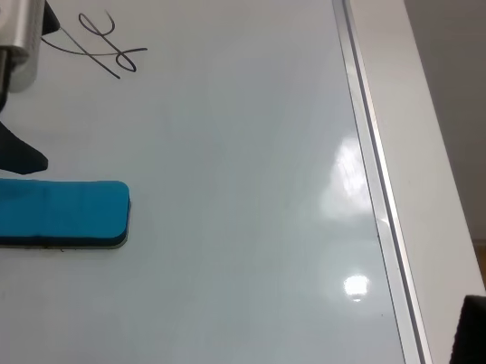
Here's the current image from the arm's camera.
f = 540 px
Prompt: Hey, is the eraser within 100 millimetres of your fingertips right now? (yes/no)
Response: No.

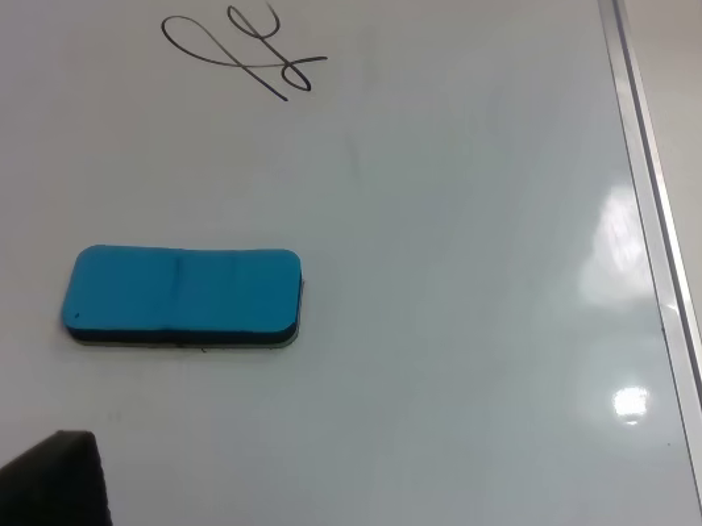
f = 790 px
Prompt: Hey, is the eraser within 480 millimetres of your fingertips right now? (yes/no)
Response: Yes.

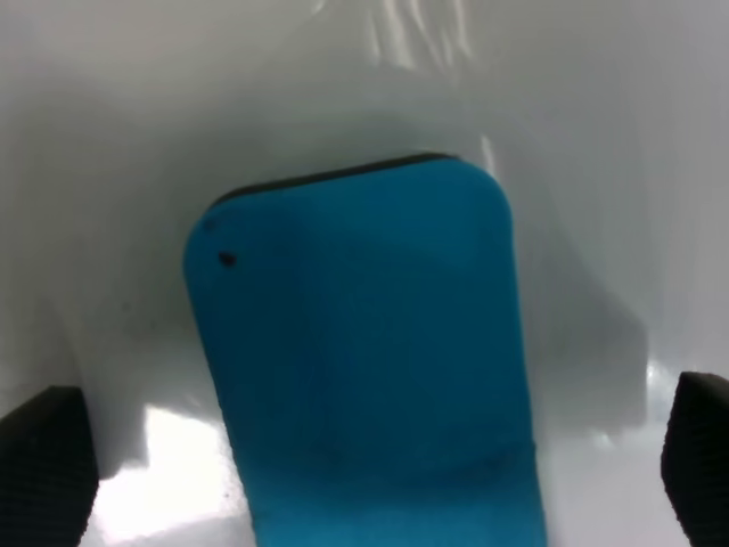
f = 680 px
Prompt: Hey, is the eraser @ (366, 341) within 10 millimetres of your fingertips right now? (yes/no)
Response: No.

